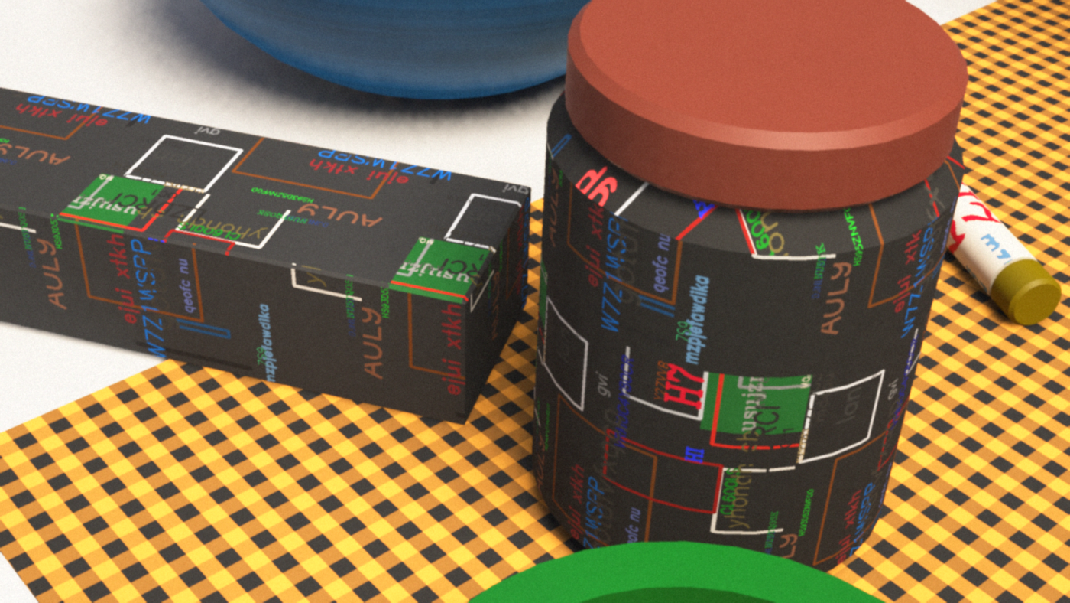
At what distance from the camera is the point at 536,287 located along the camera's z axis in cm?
37.4

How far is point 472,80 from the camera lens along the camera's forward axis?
415mm

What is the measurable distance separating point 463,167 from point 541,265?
14.6 cm

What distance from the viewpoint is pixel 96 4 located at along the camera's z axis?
0.498 metres

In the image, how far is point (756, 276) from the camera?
0.785 ft

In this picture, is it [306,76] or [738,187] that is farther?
[306,76]

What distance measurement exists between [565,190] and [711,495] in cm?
6.3

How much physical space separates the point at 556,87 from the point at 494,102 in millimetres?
22

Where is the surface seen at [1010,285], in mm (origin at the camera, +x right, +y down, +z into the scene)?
(118, -4, 362)

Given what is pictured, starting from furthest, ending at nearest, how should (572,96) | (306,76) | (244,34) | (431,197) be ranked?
(306,76)
(244,34)
(431,197)
(572,96)

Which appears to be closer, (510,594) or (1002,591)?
(510,594)

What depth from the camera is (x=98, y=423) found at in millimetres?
326

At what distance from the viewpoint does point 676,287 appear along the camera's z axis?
245 mm

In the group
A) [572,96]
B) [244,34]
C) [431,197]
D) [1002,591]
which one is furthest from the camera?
[244,34]

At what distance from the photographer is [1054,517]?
0.313m

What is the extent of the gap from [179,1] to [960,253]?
0.910ft

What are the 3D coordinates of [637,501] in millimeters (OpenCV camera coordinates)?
(19, 38, 276)

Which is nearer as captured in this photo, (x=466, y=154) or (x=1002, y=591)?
(x=1002, y=591)

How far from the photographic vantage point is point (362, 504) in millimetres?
309

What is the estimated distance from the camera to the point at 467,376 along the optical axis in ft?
1.059

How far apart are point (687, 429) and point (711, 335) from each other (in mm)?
22

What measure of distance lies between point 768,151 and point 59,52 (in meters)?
0.310

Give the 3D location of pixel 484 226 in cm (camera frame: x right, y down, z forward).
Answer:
(-1.1, -1.7, 33.1)
